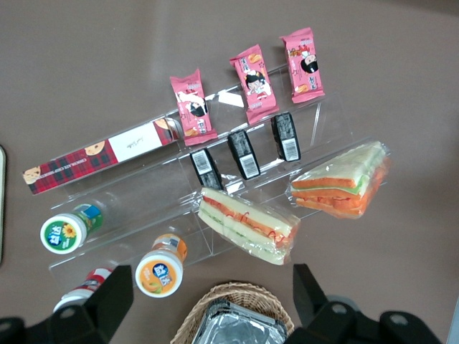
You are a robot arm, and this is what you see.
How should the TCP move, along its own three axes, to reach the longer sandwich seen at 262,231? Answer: Right by 0.044 metres / down by 0.038 metres / forward by 0.167 metres
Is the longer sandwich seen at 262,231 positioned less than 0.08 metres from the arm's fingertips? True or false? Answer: False
